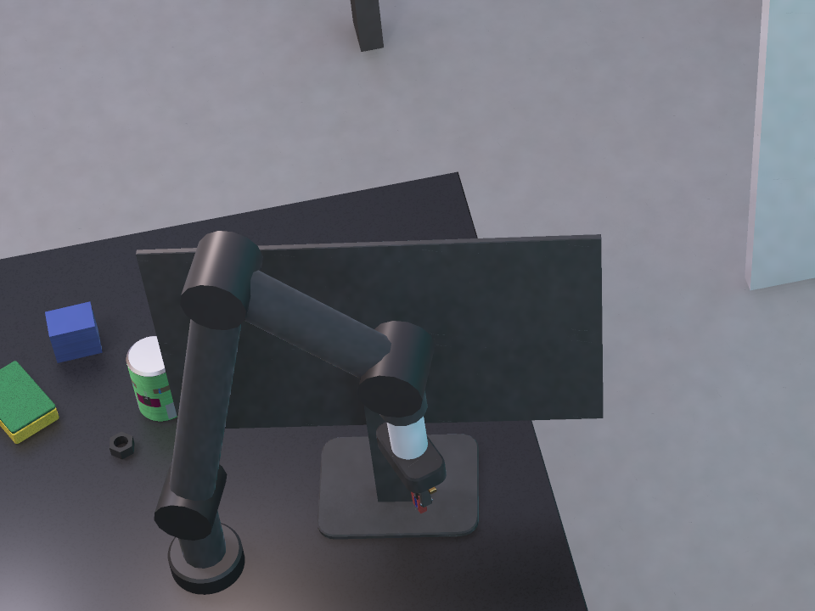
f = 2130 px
How much distance separates the camera from the sponge at pixel [23, 404]? Measure in cm.
Answer:
304 cm.
How far is the block at pixel [73, 332] from where the picture was taken? Measure in cm.
Answer:
309 cm.
is the can at pixel [150, 380] further away than 600 cm from cam
True or false?
Answer:
False.
Between the spot at pixel [517, 230] and the spot at pixel [367, 477], what's closest to the camera?
Answer:
The spot at pixel [367, 477].
From the camera, how far is the monitor at pixel [483, 365]? Measure in cm.
Answer:
272 cm.
Is the spot at pixel [44, 320] more than 700 cm from where the picture was taken? True or false?
Answer:
False.
What's the length of the vector from the spot at pixel [517, 230] to the can at pixel [150, 380]? Measure in cm.
Answer:
133 cm.
Depth of the spot at pixel [202, 366] from the viewer? Measure in cm.
Answer:
249 cm.
